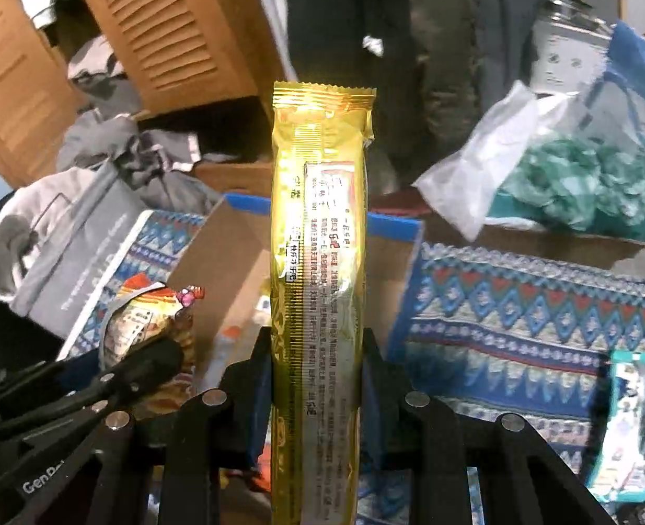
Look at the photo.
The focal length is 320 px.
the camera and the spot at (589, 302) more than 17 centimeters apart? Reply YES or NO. YES.
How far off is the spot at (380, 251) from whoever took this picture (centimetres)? Roughly 31.8 centimeters.
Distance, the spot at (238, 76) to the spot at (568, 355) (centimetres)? Roughly 74.6 centimeters.
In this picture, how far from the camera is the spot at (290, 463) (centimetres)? Roughly 9.8 centimeters.
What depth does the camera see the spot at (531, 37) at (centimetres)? Roughly 39.6 centimeters.
